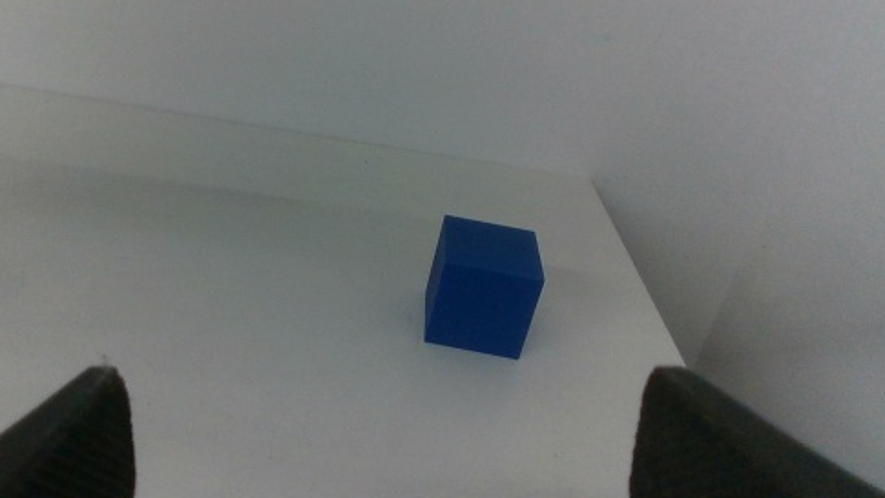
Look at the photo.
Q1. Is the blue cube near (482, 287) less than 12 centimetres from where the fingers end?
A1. No.

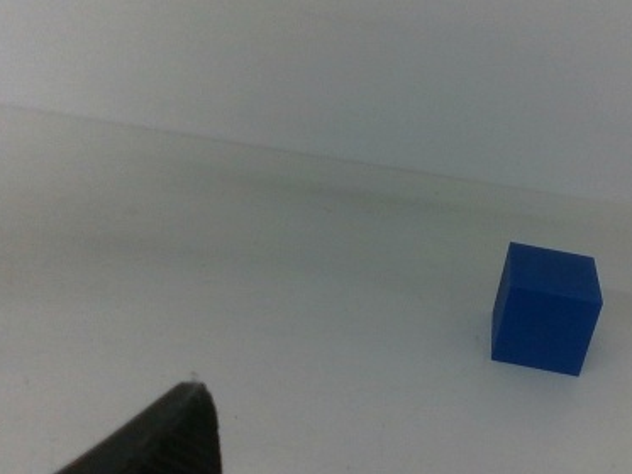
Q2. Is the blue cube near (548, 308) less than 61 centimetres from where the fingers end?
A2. Yes.

